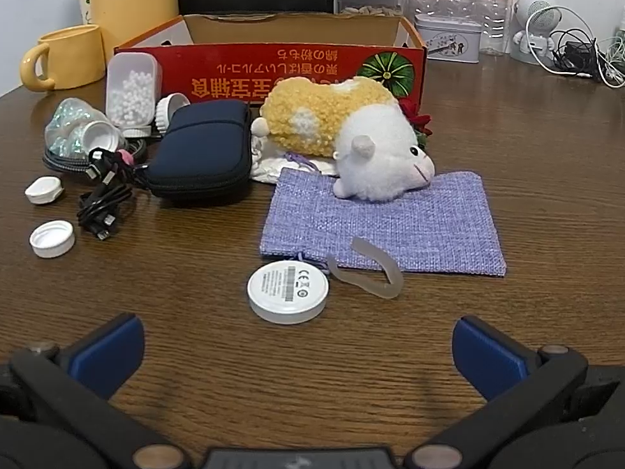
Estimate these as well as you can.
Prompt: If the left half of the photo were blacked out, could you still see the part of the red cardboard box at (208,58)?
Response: No

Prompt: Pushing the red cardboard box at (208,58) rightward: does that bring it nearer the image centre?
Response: Yes

